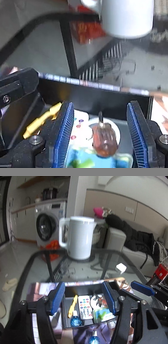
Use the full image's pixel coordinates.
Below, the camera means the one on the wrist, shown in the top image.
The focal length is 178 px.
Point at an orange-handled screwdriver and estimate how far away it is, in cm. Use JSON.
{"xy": [105, 140], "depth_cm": 17.8}
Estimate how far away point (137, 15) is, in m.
0.410
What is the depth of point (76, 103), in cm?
25.7
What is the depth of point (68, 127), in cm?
10.4
